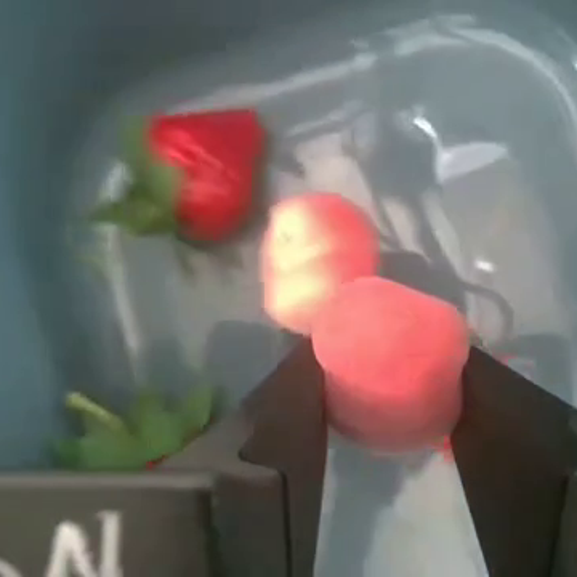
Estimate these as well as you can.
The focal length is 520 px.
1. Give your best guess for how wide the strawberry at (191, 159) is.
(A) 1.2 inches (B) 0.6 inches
(A) 1.2 inches
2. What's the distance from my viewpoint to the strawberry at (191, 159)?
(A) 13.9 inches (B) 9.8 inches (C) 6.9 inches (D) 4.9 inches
(D) 4.9 inches
